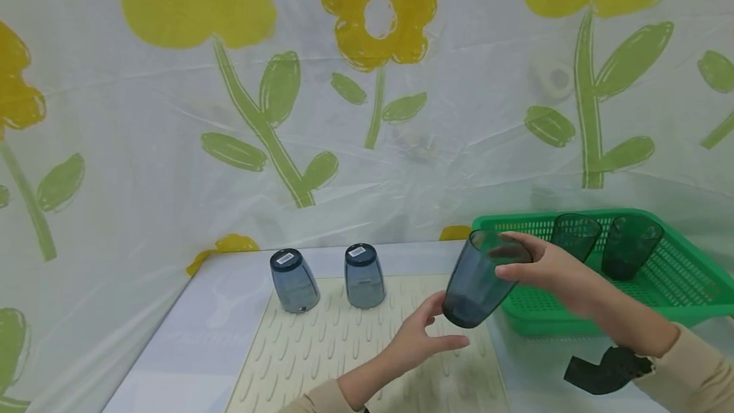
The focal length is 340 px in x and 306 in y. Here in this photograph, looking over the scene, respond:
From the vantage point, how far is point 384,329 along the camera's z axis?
0.583 m

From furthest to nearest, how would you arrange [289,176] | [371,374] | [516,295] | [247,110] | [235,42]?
[289,176]
[247,110]
[235,42]
[516,295]
[371,374]

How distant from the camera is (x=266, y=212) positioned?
0.744 meters

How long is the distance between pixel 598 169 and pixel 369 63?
0.515 metres

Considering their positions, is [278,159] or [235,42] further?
[278,159]

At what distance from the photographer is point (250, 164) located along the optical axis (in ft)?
2.224

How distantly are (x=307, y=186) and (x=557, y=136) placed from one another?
516 mm

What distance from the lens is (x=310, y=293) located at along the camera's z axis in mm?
619

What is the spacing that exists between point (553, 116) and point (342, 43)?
416 mm

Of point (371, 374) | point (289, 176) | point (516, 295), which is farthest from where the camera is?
point (289, 176)

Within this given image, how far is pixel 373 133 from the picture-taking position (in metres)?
0.645

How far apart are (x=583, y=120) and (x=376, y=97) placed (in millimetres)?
399

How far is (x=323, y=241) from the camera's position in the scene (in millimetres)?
796

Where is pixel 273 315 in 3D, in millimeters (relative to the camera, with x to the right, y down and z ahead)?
(-173, 225, 632)

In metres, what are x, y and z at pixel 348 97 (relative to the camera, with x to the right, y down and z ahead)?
(-0.033, -0.219, 0.612)

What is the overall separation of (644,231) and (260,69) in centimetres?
74.7

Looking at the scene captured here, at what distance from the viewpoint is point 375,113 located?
0.624 m

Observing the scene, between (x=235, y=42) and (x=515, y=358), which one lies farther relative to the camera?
(x=235, y=42)

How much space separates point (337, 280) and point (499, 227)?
35.7 centimetres

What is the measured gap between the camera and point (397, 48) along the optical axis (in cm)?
56.8

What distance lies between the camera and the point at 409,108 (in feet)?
2.019

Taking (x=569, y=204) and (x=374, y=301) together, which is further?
(x=569, y=204)

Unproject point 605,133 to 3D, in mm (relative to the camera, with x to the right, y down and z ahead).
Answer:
(464, -158, 630)
